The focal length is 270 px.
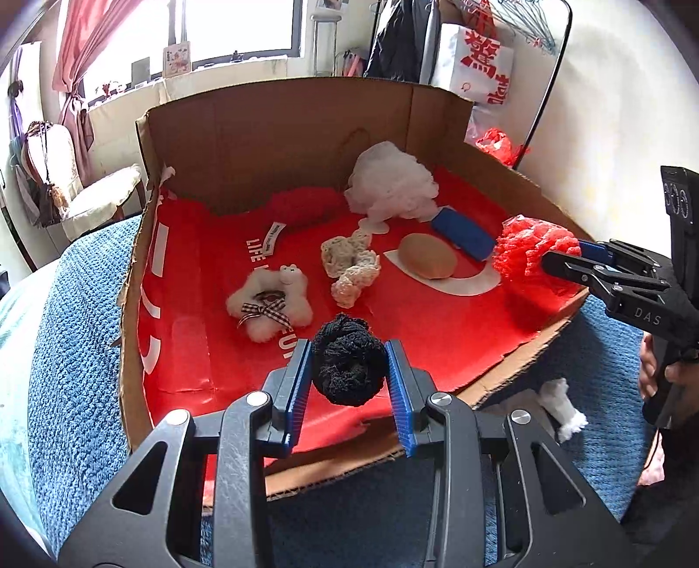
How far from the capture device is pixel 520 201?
24.9cm

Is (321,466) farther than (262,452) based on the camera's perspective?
Yes

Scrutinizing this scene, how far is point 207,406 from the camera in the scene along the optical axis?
0.120m

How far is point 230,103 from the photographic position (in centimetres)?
18.9

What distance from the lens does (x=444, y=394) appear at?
78mm

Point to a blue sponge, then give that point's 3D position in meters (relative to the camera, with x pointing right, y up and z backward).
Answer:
(463, 232), at (0.122, 0.049, -0.261)

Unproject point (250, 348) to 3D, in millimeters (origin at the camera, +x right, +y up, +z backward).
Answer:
(-62, -45, -163)

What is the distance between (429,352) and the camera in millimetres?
171

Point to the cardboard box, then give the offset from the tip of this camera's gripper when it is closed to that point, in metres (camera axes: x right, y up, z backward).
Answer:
(280,131), offset (-0.065, 0.179, -0.100)

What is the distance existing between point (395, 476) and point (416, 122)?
0.348m

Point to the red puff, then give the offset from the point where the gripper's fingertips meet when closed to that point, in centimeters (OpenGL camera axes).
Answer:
(531, 262), offset (14.0, 4.7, -3.9)

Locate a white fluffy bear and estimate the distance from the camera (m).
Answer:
(269, 302), 0.177 m

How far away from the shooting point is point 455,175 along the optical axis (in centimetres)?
33.0

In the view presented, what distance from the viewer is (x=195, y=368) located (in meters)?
0.132

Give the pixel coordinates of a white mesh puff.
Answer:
[391,186]

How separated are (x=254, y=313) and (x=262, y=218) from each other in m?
0.134

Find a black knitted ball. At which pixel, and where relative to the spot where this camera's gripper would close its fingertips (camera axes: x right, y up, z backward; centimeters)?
(347, 363), offset (0.1, 0.0, 2.2)

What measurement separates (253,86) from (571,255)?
0.294 metres

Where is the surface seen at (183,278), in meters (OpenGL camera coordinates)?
(-0.120, 0.000, -0.173)

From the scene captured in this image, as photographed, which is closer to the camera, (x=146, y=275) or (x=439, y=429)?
(x=439, y=429)

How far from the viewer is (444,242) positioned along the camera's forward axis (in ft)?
0.805

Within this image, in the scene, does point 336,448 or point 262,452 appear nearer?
point 262,452

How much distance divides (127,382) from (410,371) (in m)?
0.118
